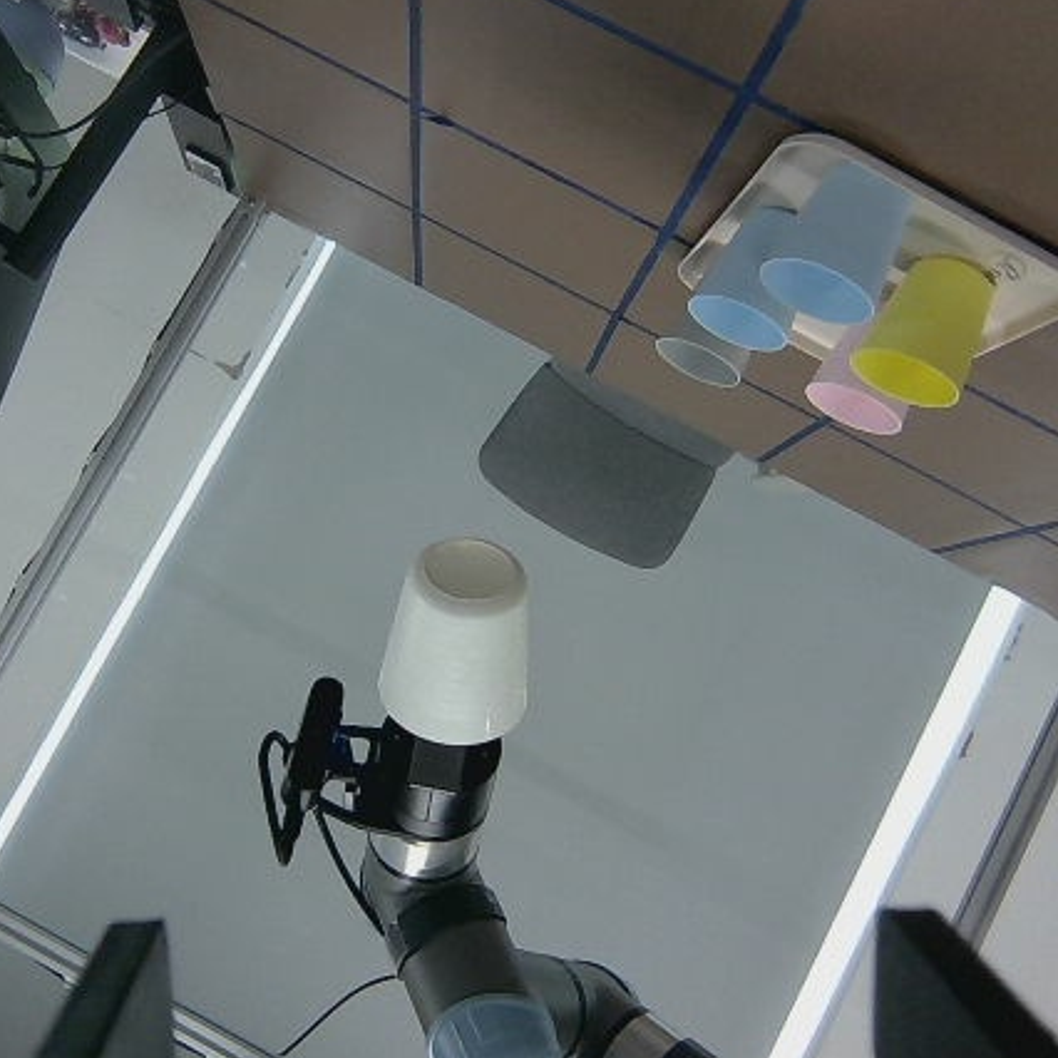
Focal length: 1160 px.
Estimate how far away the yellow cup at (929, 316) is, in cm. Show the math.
True size ≈ 10.1 cm
Edge pixels: (897, 399), (953, 258)
Apparent size = √((953 − 897)² + (399 − 258)²) = 152 px
Distance from the camera = focal length × true size ÷ apparent size = 1160 × 10.1 ÷ 152 = 77.1 cm
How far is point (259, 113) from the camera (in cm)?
116.5
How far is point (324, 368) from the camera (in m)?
2.590
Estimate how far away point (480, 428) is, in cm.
256.7
